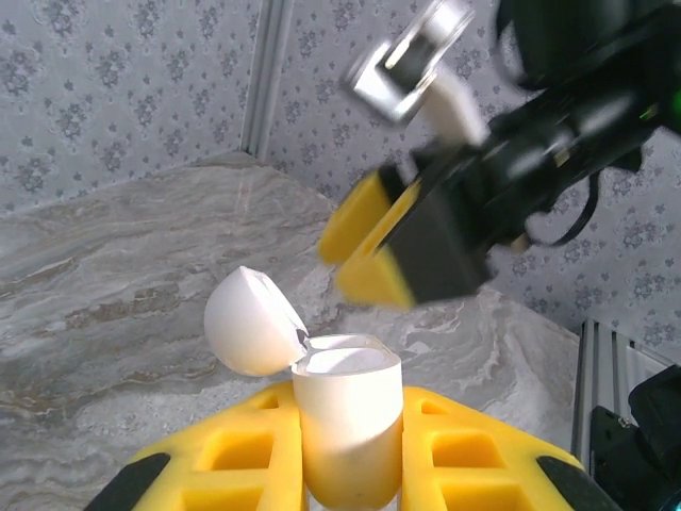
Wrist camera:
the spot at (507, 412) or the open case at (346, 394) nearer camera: The open case at (346, 394).
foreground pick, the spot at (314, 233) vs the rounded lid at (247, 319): The rounded lid at (247, 319).
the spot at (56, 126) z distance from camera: 0.536 m.
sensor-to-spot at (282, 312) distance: 0.077 m.
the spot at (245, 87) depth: 0.813 m.
